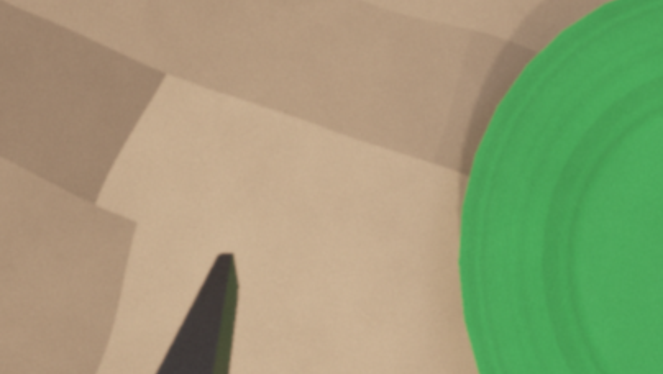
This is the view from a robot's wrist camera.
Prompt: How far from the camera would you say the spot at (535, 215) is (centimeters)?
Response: 37.6 cm

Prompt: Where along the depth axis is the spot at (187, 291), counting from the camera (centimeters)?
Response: 37.2 cm

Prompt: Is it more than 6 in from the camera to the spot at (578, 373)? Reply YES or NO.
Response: YES

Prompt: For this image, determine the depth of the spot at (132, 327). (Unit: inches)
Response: 14.5 in

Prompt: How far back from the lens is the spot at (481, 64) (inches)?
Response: 15.7 in

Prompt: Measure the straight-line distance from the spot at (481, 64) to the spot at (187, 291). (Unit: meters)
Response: 0.145 m

